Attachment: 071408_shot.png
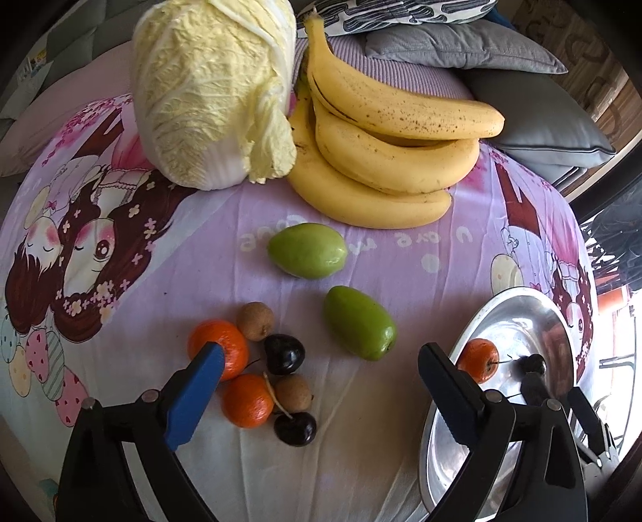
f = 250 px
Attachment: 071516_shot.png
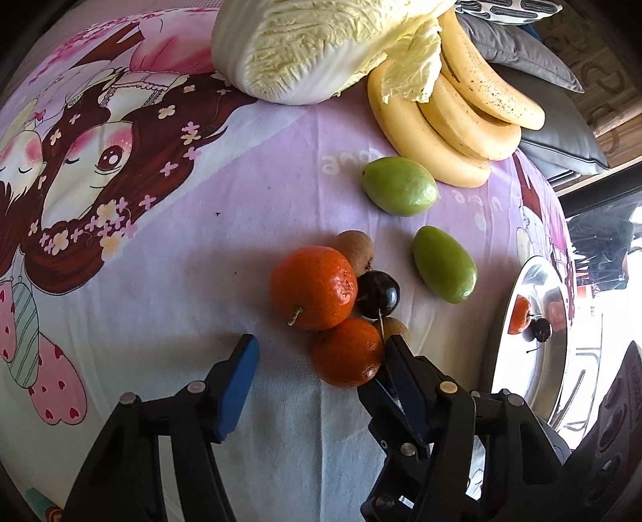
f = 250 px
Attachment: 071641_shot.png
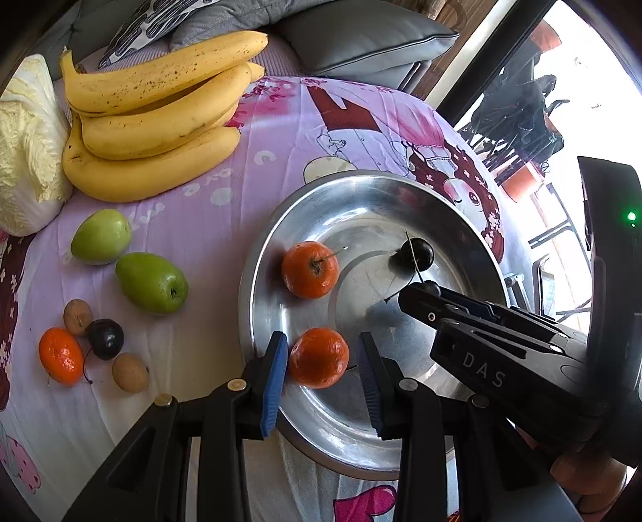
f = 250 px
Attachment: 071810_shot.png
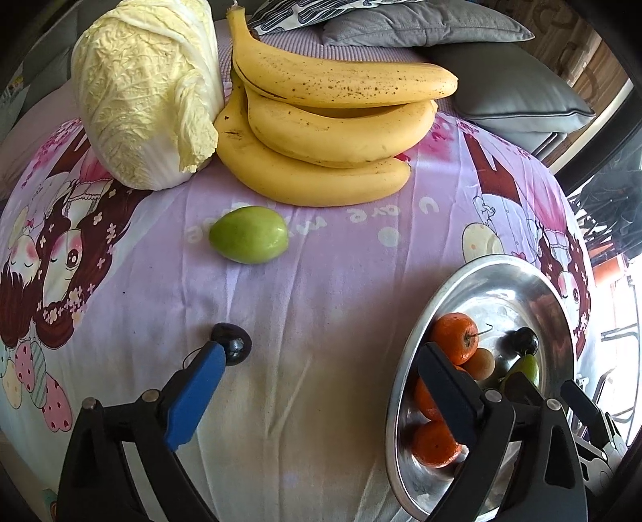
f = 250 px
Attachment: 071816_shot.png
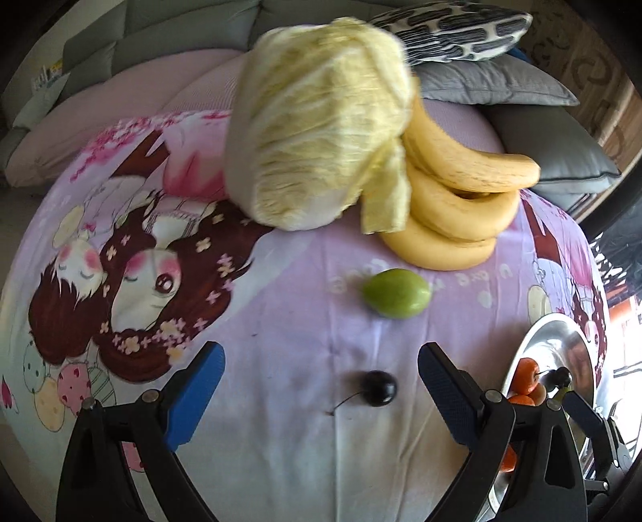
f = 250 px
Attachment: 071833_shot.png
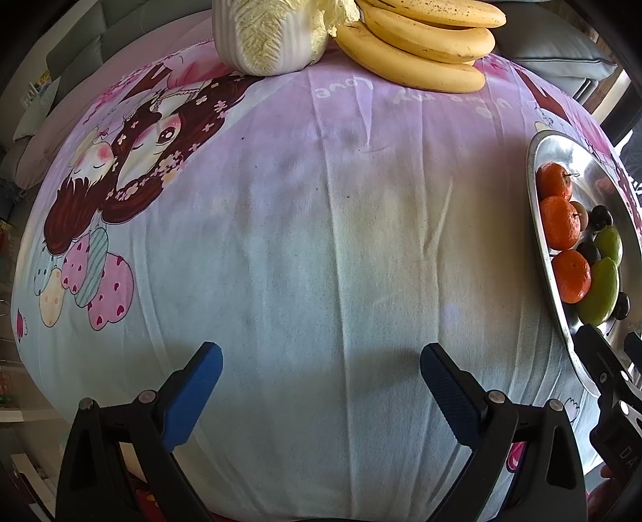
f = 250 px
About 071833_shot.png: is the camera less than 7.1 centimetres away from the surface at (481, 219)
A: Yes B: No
B
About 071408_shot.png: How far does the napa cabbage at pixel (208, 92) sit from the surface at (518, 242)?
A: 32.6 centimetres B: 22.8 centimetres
A
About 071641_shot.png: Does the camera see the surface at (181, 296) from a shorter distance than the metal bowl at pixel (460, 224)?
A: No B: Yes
B
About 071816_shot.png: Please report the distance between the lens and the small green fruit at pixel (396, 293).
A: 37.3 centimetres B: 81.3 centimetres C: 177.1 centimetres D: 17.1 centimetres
D
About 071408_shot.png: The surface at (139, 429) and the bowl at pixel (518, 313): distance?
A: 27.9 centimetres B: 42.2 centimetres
A
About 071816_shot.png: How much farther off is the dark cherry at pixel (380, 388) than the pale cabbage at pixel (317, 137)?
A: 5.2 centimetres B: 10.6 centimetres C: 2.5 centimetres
A
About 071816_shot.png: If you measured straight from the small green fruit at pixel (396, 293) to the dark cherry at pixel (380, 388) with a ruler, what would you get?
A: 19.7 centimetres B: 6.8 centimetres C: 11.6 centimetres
B
